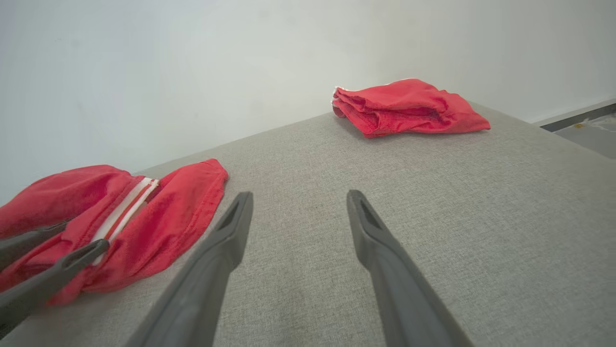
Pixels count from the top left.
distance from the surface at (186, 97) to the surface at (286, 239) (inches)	19
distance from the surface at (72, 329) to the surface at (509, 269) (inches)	13
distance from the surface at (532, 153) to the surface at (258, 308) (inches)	12
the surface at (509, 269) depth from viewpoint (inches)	6
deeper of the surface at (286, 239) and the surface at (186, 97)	surface at (186, 97)
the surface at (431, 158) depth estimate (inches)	10
